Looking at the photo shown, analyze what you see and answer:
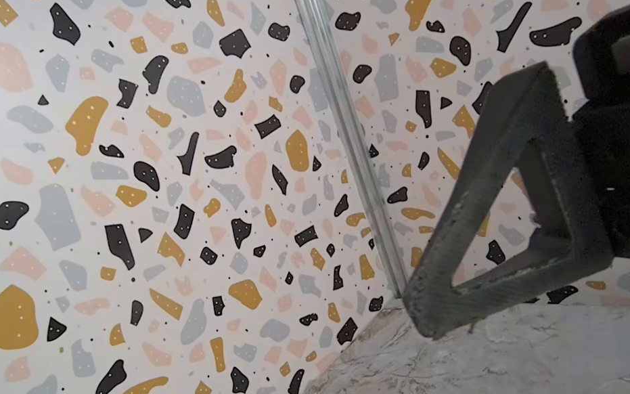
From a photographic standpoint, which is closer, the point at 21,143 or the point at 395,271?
the point at 21,143

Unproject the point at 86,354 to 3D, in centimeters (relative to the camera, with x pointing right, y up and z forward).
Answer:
(-28.3, -18.1, 51.9)

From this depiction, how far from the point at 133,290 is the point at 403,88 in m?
0.533

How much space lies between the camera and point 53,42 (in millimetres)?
559

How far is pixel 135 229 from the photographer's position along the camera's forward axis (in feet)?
1.928

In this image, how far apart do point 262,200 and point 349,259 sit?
22.4 centimetres

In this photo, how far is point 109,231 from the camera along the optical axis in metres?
0.565

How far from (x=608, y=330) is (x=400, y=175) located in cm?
40.4

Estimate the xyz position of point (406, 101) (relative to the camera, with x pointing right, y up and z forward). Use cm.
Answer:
(15.1, 14.0, 82.5)

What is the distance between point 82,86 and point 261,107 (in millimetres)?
275

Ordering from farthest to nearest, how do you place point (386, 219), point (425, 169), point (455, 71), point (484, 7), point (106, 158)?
point (386, 219), point (425, 169), point (455, 71), point (484, 7), point (106, 158)

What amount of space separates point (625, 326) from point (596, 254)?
562mm

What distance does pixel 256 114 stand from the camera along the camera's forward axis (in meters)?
0.756

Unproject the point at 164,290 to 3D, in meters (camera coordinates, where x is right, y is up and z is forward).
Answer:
(-0.209, -0.123, 0.602)

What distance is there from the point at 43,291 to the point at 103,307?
0.072m

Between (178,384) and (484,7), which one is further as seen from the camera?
(484,7)

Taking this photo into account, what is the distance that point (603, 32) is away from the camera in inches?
5.86

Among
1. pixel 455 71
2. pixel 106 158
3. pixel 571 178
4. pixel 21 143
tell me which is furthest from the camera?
pixel 455 71

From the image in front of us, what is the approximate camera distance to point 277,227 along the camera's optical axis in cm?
75.7

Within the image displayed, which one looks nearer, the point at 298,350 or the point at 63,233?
the point at 63,233

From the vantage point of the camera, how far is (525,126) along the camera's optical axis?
0.141 m

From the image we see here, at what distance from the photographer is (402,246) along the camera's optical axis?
92.8 centimetres

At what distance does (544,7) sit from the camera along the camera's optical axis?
670 millimetres
